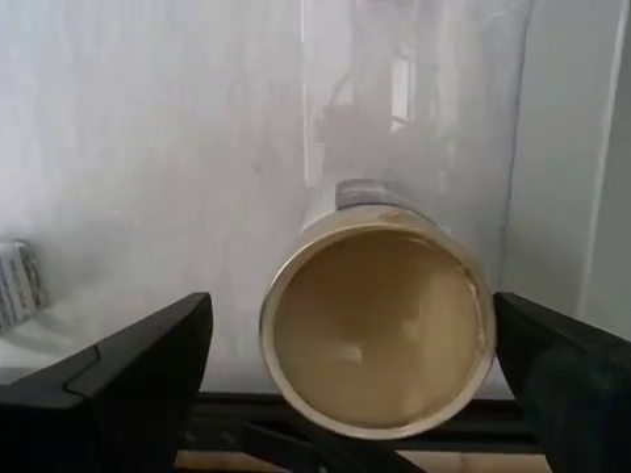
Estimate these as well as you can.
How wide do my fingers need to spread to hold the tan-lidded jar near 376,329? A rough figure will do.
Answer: 59 millimetres, roughly.
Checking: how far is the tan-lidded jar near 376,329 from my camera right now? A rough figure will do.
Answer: Maybe 114 millimetres.
